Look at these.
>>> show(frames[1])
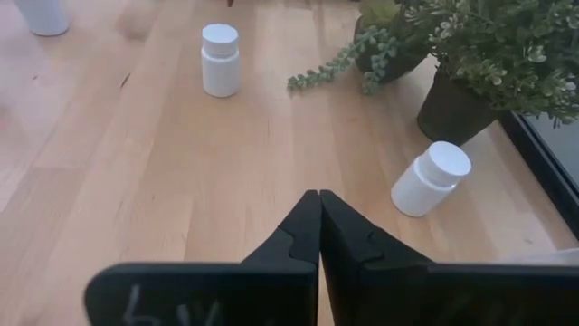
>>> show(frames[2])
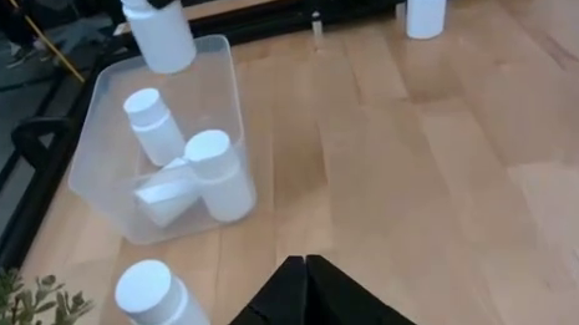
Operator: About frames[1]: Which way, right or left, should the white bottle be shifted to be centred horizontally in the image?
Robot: left
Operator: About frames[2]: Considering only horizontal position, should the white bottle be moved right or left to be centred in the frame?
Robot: right
